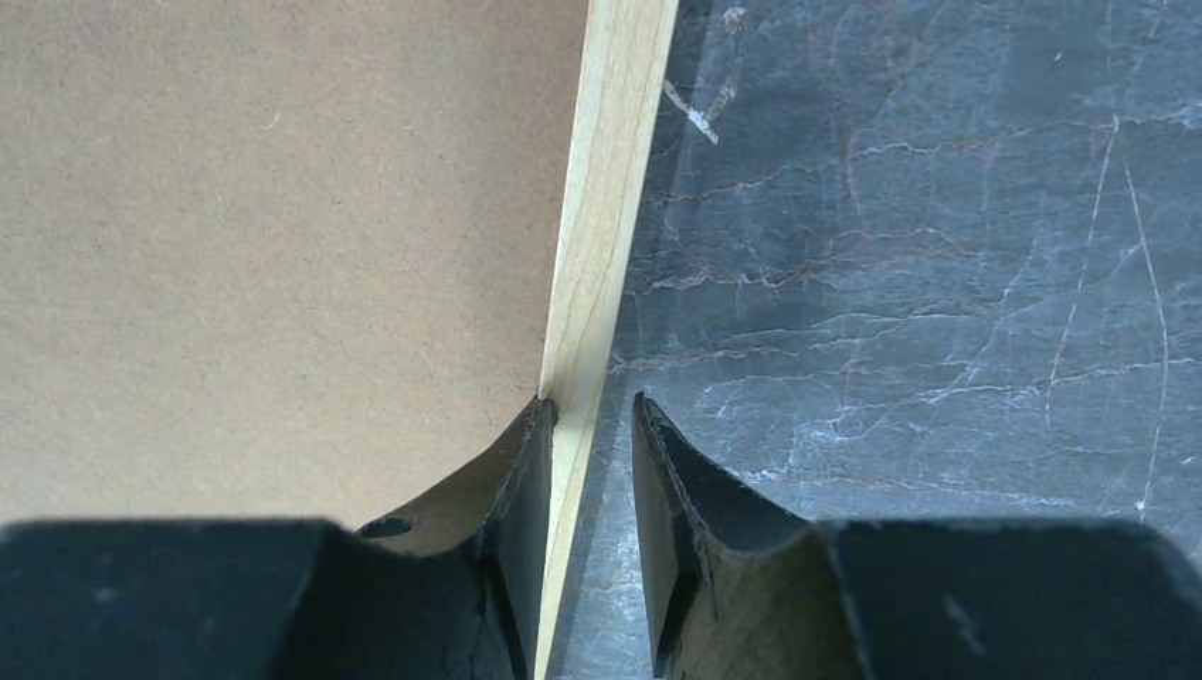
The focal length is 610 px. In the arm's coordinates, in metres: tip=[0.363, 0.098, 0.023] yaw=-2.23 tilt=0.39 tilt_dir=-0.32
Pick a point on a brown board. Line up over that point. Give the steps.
Brown board: pixel (285, 162)
Spot straight below the gripper: (592, 404)
Offset right in the picture ≈ -0.070 m
Offset up in the picture ≈ 0.056 m
Picture right, in the arm's axes = (cos(yaw), sin(yaw)) = (cos(-2.23), sin(-2.23)) = (-0.612, -0.790)
Picture up, in the arm's axes = (-sin(yaw), cos(yaw)) = (0.790, -0.612)
Move = offset right × picture right + offset up × picture up = -0.070 × (-0.612, -0.790) + 0.056 × (0.790, -0.612) = (0.087, 0.021) m
Target = tip + move = (0.363, 0.098) + (0.087, 0.021) = (0.450, 0.119) m
Length of the move = √(0.087² + 0.021²) = 0.089 m
Lined up already (within 0.02 m)? 0.089 ≥ 0.02, so no
